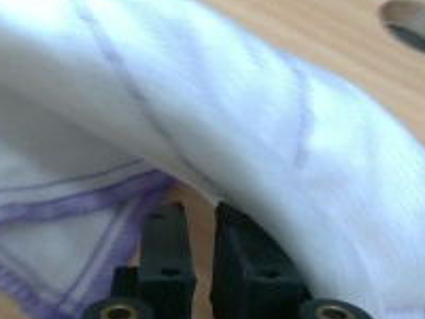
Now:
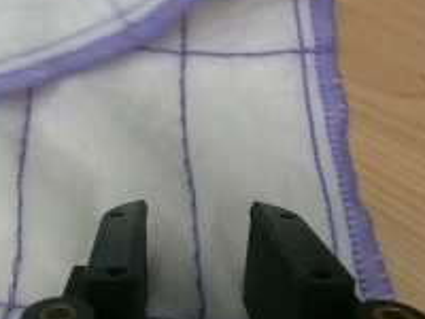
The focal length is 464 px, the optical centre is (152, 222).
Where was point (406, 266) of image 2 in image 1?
out of view
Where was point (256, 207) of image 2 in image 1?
on the gripper
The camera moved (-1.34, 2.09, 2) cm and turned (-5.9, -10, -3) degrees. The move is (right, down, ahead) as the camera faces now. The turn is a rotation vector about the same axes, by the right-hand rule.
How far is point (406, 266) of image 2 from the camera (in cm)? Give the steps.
In image 1: out of view, so can't triangulate
Depth: about 11.5 cm
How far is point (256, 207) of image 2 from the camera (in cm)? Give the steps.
In image 1: it moves with the camera, so can't triangulate
Depth: about 9.4 cm
